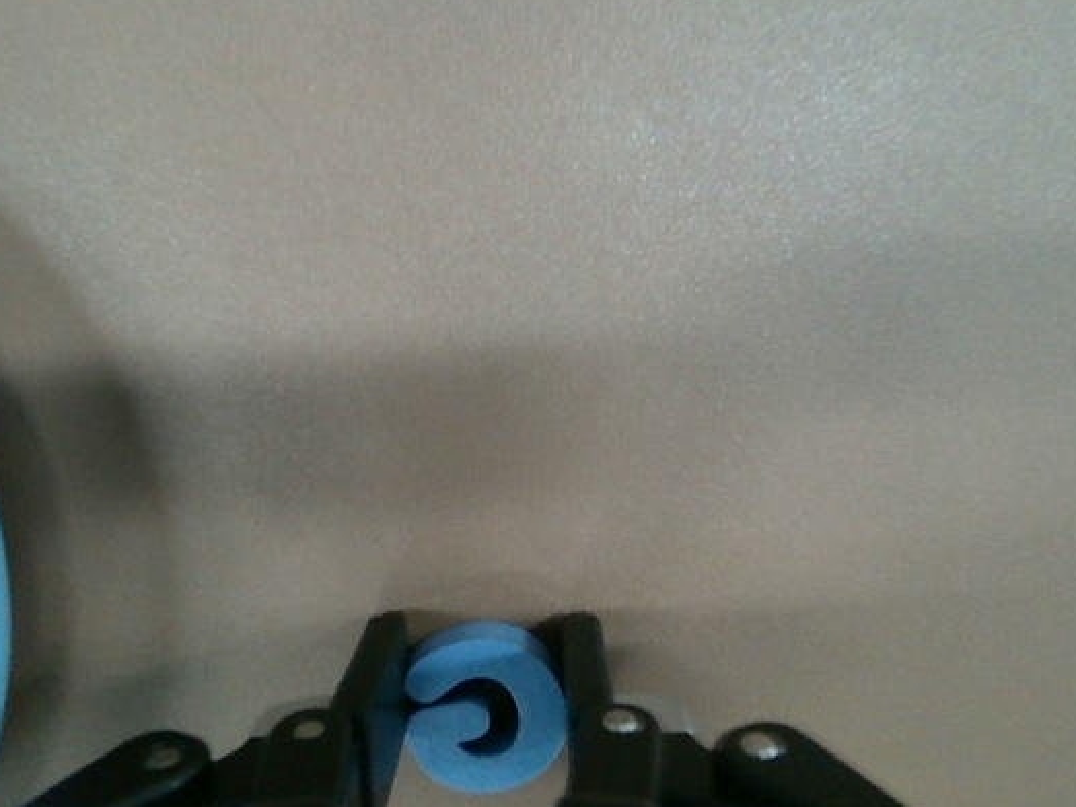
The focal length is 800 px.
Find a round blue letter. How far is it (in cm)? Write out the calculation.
Pixel: (484, 713)
Endpoints: (487, 622), (487, 793)
Size in pixels = 793 - 622 = 171 px
Actual size ≈ 3.3 cm
Depth = focal length * actual size / size in pixels = 800 * 3.3 / 171 = 15.4 cm
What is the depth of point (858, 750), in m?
0.157
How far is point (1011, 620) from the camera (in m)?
0.154
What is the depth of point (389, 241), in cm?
14.7
